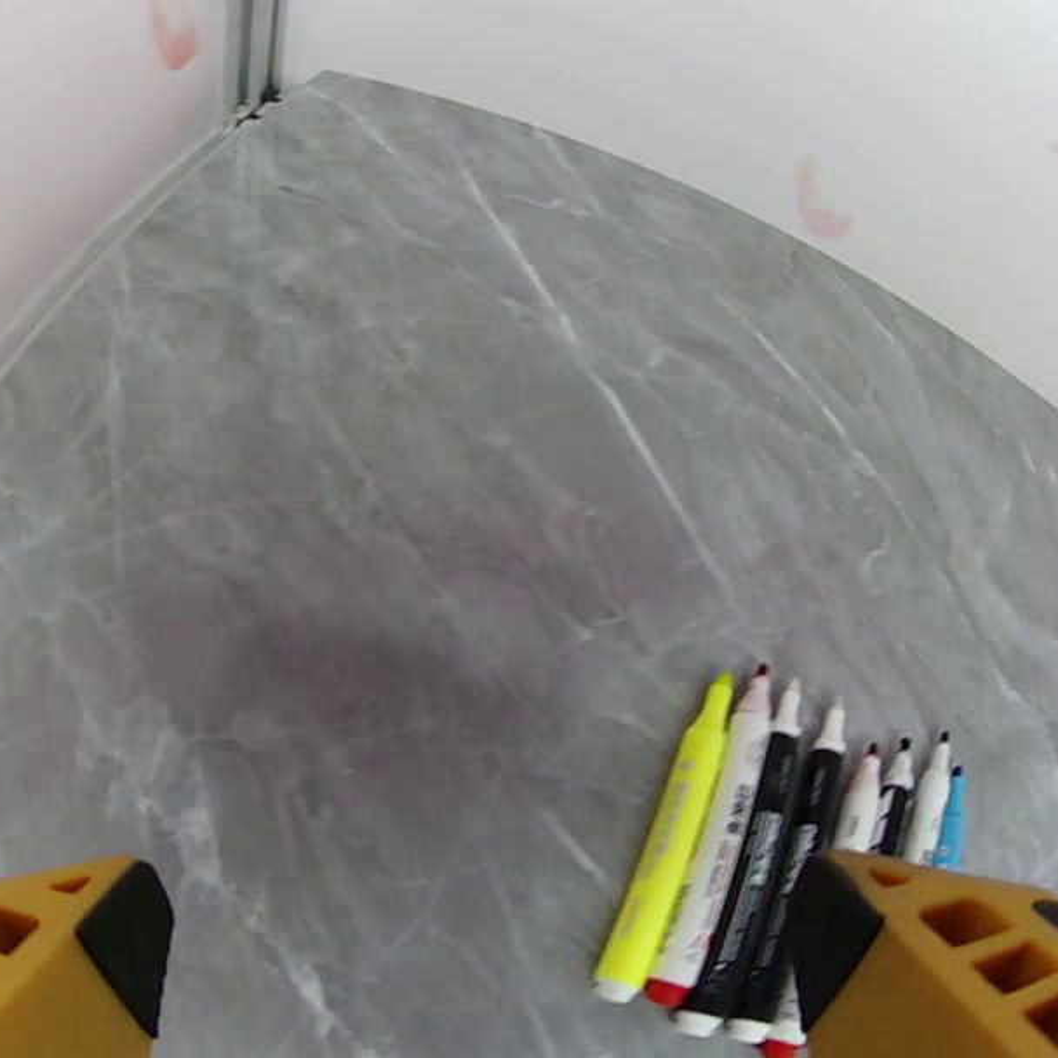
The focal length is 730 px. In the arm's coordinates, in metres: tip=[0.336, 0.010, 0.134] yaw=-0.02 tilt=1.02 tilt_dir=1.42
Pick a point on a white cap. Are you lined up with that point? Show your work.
White cap: at (691, 1022)
Where the gripper would land, going straight down: (402, 917)
Error right in the picture ≈ 0.091 m
Error up in the picture ≈ -0.040 m
Picture right, in the arm's axes = (cos(yaw), sin(yaw)) = (cos(-0.02), sin(-0.02)) = (1.000, -0.020)
Picture up, in the arm's axes = (-sin(yaw), cos(yaw)) = (0.020, 1.000)
Move = error right × picture right + error up × picture up = 0.091 × (1.000, -0.020) + (-0.040) × (0.020, 1.000) = (0.090, -0.042) m
New position = tip + move = (0.336, 0.010) + (0.090, -0.042) = (0.426, -0.032) m
Length of the move = √(0.090² + (-0.042)²) = 0.099 m
Lined up (within 0.02 m)? 0.099 ≥ 0.02, so no
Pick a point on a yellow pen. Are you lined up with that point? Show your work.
Yellow pen: at (634, 942)
Where the gripper would land, going straight down: (402, 917)
Error right in the picture ≈ 0.070 m
Error up in the picture ≈ -0.010 m
Picture right, in the arm's axes = (cos(yaw), sin(yaw)) = (cos(-0.02), sin(-0.02)) = (1.000, -0.020)
Picture up, in the arm's axes = (-sin(yaw), cos(yaw)) = (0.020, 1.000)
Move = error right × picture right + error up × picture up = 0.070 × (1.000, -0.020) + (-0.010) × (0.020, 1.000) = (0.070, -0.011) m
New position = tip + move = (0.336, 0.010) + (0.070, -0.011) = (0.406, -0.001) m
Length of the move = √(0.070² + (-0.011)²) = 0.071 m
Lined up (within 0.02 m)? 0.071 ≥ 0.02, so no
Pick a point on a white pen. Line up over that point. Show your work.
White pen: at (933, 790)
Where the gripper would land, going straight down: (402, 917)
Error right in the picture ≈ 0.214 m
Error up in the picture ≈ 0.032 m
Picture right, in the arm's axes = (cos(yaw), sin(yaw)) = (cos(-0.02), sin(-0.02)) = (1.000, -0.020)
Picture up, in the arm's axes = (-sin(yaw), cos(yaw)) = (0.020, 1.000)
Move = error right × picture right + error up × picture up = 0.214 × (1.000, -0.020) + 0.032 × (0.020, 1.000) = (0.215, 0.028) m
New position = tip + move = (0.336, 0.010) + (0.215, 0.028) = (0.551, 0.038) m
Length of the move = √(0.215² + 0.028²) = 0.217 m
Lined up to begin with (within 0.02 m)? 0.217 ≥ 0.02, so no
